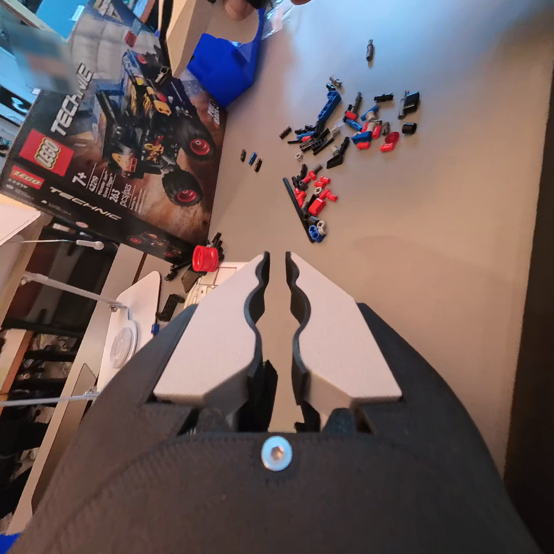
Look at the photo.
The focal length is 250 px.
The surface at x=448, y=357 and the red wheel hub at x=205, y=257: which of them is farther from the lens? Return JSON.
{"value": "red wheel hub at x=205, y=257"}
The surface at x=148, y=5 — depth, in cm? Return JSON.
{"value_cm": 155.8}
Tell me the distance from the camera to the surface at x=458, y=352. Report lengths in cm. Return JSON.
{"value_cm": 13.5}
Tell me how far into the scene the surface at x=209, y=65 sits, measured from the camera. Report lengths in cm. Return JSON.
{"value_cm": 36.9}
